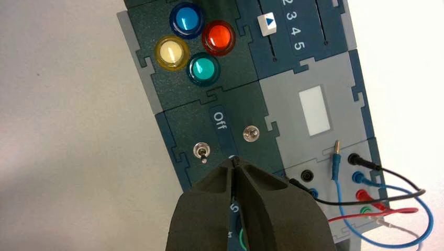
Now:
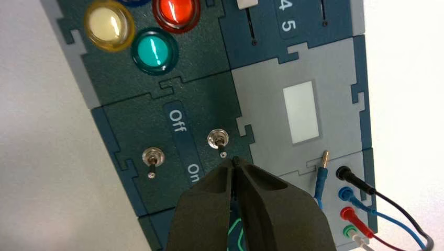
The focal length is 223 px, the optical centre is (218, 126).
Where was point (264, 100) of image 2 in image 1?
[285, 101]
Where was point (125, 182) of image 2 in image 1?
[179, 172]
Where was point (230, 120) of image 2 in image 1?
[260, 118]
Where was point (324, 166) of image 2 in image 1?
[337, 152]
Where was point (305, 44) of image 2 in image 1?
[312, 58]
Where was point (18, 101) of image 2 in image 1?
[83, 118]
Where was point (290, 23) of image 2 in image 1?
[300, 44]
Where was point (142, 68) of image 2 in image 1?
[194, 81]
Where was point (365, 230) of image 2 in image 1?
[378, 205]
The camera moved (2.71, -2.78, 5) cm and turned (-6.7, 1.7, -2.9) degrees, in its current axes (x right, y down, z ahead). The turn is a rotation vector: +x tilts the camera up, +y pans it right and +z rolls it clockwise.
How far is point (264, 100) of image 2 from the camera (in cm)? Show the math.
Match in image 1: (285, 101)
Lens distortion: small
Without the rotation = (285, 101) rotated by (6.7, -1.7, 2.9) degrees = (281, 78)
Shift in y = 78 − 100 = -22 px
Pixels from centre = 78 − 126 = -48 px
Depth = (focal length × move down − pixels from centre × move ahead) ÷ shift = (223 × (-2.78) − (-48) × 5) ÷ (-22) = (-619.94 − (-240)) ÷ (-22) = -379.94 ÷ (-22) = 17.3 cm
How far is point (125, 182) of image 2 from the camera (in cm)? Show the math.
Match in image 1: (179, 172)
Lens distortion: small
Without the rotation = (179, 172) rotated by (6.7, -1.7, 2.9) degrees = (171, 143)
Shift in x = 171 − 125 = 46 px
Pixels from centre = 171 − 218 = -47 px
Depth = (focal length × move right − pixels from centre × move ahead) ÷ shift = (223 × 2.71 − (-47) × 5) ÷ 46 = (604.33 − (-235)) ÷ 46 = 839.33 ÷ 46 = 18.2 cm
